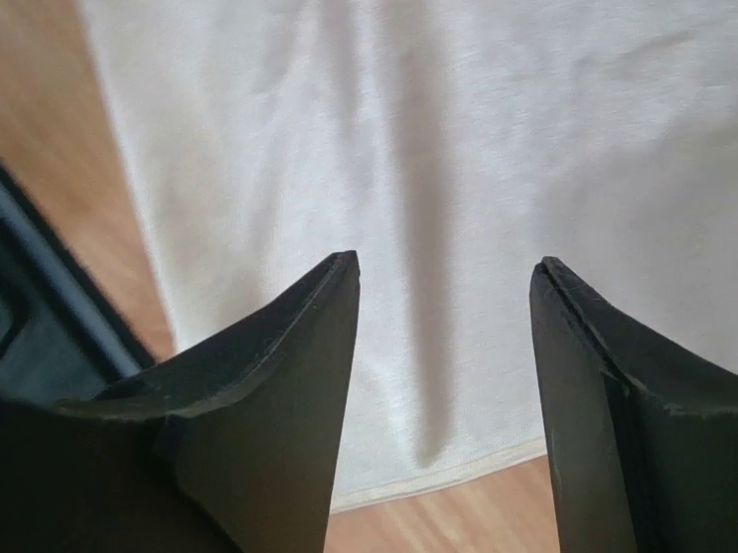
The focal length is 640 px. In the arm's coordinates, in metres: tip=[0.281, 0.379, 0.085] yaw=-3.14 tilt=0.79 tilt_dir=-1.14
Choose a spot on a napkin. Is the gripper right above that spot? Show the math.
Napkin: pixel (562, 63)
Spot straight below the gripper: (524, 211)
Error right in the picture ≈ 0.012 m
Error up in the picture ≈ 0.048 m
Picture right, in the arm's axes = (cos(yaw), sin(yaw)) = (cos(-3.14), sin(-3.14)) = (-1.000, -0.002)
Picture up, in the arm's axes = (-sin(yaw), cos(yaw)) = (0.002, -1.000)
Move = error right × picture right + error up × picture up = 0.012 × (-1.000, -0.002) + 0.048 × (0.002, -1.000) = (-0.012, -0.048) m
Target = tip + move = (0.281, 0.379) + (-0.012, -0.048) = (0.269, 0.331) m
Length of the move = √((-0.012)² + (-0.048)²) = 0.049 m
Lined up (within 0.02 m)? 0.049 ≥ 0.02, so no
